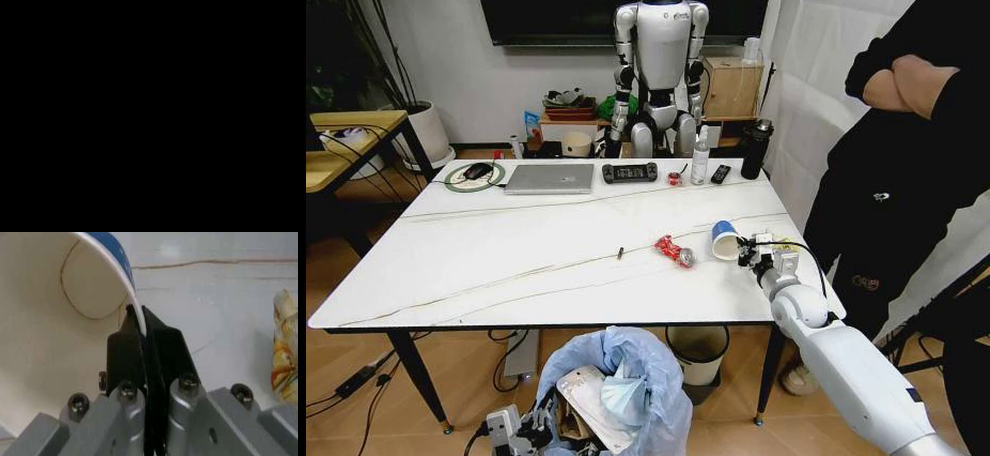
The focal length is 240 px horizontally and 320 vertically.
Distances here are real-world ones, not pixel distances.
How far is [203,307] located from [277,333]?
0.07 m

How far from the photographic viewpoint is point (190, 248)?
0.30 m

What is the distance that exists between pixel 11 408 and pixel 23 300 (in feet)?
0.18

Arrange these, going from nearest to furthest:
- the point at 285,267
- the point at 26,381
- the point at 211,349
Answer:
the point at 26,381, the point at 211,349, the point at 285,267

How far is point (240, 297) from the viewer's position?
0.25 meters

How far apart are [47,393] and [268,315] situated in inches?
7.88

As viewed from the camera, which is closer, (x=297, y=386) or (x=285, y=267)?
(x=297, y=386)

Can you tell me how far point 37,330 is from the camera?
0.557 feet

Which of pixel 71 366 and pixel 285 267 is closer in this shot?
pixel 71 366

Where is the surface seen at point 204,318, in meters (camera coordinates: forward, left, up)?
(0.228, -0.049, 0.018)

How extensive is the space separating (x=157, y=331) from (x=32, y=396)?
94mm

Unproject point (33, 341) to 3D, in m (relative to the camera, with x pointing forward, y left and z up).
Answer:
(0.166, 0.085, 0.001)

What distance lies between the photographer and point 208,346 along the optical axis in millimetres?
207

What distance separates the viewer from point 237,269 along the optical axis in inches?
11.13

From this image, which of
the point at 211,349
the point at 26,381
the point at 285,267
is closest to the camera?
the point at 26,381

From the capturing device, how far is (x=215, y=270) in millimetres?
278

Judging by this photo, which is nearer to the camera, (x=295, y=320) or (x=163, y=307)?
(x=295, y=320)

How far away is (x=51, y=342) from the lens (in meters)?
0.18

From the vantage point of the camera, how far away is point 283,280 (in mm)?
277

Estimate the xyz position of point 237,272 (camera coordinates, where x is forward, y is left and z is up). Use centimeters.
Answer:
(28.0, -9.6, 6.0)

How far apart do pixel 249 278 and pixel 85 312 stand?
0.587 feet

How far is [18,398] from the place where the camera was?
148mm

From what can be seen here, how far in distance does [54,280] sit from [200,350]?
123 millimetres
